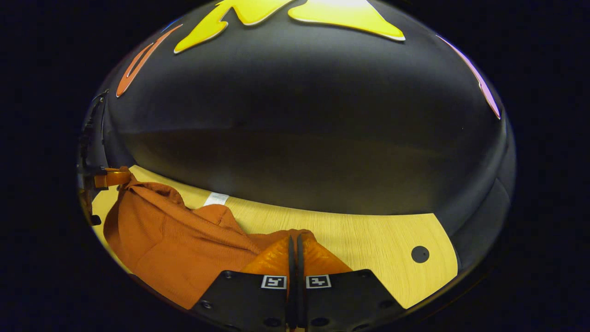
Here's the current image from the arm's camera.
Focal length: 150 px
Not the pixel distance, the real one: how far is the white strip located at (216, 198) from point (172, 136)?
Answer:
about 17.8 cm
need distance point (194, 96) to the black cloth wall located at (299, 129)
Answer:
about 15.6 cm
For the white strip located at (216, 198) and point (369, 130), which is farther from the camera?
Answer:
the white strip located at (216, 198)
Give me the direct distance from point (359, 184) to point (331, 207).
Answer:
about 8.4 cm
